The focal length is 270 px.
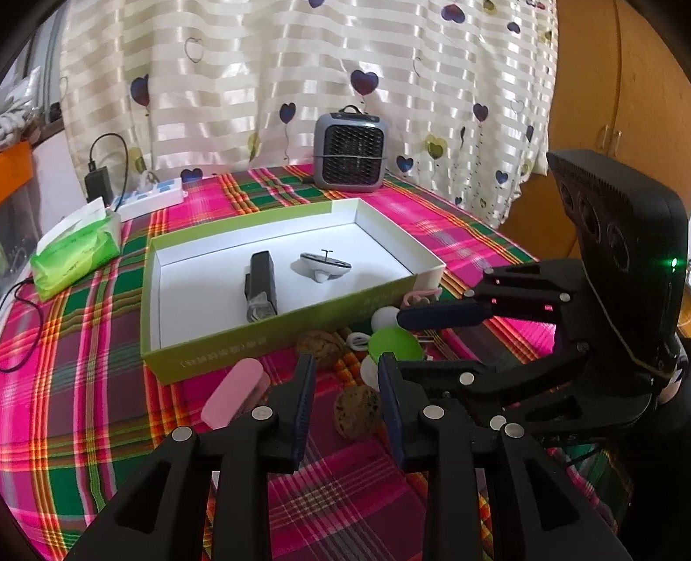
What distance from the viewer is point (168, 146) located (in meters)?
0.370

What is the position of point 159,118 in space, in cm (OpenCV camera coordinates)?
(-32.2, -28.7, 32.0)

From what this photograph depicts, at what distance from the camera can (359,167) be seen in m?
0.406

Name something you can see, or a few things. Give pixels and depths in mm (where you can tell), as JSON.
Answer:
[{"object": "grey heater", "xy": [351, 155], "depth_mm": 393}, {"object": "power strip", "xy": [149, 199], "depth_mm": 329}, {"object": "tissue pack", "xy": [75, 253]}, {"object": "plaid-covered counter", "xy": [83, 345]}, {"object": "walnut", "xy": [357, 411], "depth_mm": 126}, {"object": "white ball", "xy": [384, 319], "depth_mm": 189}]

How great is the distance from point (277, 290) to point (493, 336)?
19.6 cm

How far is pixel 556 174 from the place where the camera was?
105 mm

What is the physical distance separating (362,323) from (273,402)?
0.130 metres

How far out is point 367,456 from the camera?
12.8 cm

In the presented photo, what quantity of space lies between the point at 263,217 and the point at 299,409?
0.750 ft

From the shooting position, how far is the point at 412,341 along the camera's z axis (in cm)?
16.1

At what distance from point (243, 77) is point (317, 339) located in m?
0.499

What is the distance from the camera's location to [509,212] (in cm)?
89.2

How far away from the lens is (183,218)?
32.3cm

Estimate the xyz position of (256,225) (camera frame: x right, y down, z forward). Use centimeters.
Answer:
(-9.3, -5.8, 27.0)

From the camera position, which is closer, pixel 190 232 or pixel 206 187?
pixel 190 232

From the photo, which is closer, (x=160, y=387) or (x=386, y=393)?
(x=386, y=393)

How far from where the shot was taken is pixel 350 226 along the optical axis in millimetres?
328
